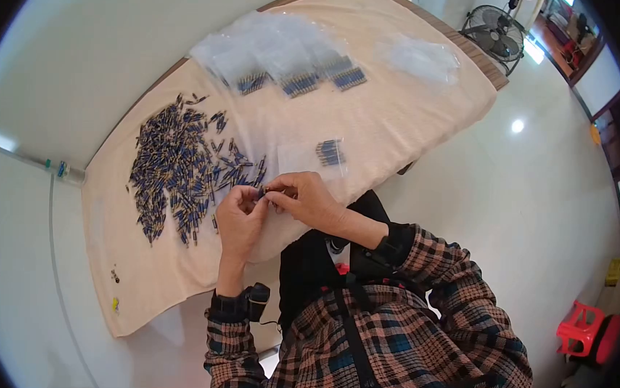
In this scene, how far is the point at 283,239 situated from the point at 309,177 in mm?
123

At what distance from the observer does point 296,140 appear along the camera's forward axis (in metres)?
0.40

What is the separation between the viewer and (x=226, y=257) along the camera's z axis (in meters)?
0.30

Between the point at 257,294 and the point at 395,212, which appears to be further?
the point at 395,212

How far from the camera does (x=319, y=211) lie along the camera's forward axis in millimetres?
306

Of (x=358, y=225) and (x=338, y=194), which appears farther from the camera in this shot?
(x=338, y=194)

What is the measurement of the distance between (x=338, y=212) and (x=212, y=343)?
301mm

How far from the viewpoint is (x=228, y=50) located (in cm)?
39.7

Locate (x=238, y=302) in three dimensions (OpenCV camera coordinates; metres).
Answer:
(-0.112, 0.170, 0.309)

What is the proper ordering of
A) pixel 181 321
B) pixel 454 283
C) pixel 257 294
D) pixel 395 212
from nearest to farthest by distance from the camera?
pixel 454 283, pixel 257 294, pixel 181 321, pixel 395 212

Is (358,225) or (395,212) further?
(395,212)

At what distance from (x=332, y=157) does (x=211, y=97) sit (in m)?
0.34

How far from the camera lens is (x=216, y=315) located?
0.29 metres

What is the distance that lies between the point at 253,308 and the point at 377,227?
0.24 metres

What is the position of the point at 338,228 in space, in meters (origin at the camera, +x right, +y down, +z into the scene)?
(0.039, 0.047, 0.302)

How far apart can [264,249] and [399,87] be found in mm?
406

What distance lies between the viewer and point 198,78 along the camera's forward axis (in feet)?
1.65

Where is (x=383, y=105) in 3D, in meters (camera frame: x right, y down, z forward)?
(0.141, -0.171, 0.390)

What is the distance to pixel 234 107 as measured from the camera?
0.45 meters

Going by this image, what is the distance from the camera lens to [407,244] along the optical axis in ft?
0.97

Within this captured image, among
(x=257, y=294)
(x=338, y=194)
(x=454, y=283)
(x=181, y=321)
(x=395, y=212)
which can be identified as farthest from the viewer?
(x=395, y=212)

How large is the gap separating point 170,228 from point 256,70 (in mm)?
393

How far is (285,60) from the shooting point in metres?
0.40
